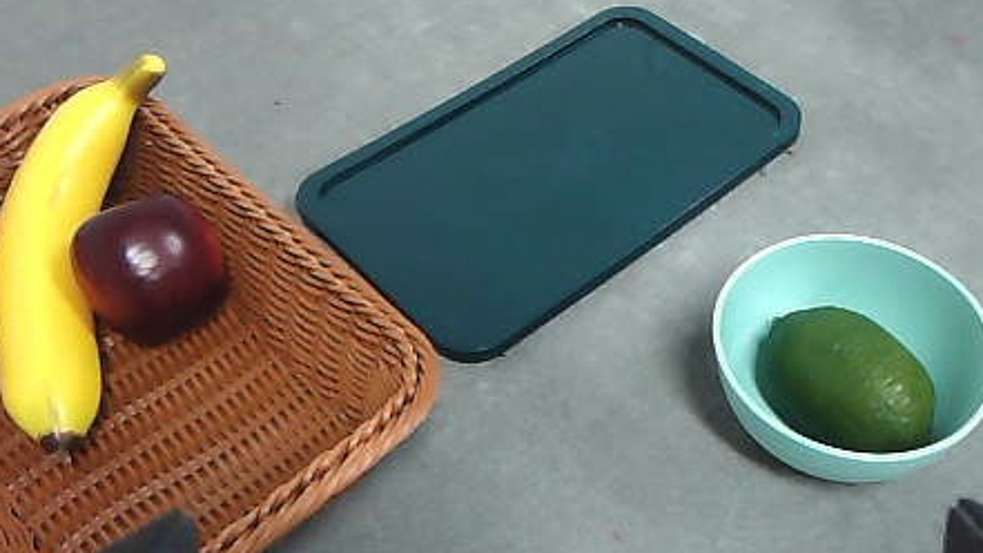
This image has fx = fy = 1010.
From the camera's viewpoint, would 'go left of the banana' be a good hint for finding the avocado?
No

Which direction, right or left, must x grow across the image so that the banana gets a smaller x than the avocado?
Right

Would tapping the wicker basket at (244, 422) from the right move it closer to the middle of the image?
No

If the bowl at (874, 277) were pushed sideways toward the image's nearest edge, would it go left or right?
Right

The wicker basket at (244, 422) would end up on which side, left or right, if the picture were turned through 360°?
Left

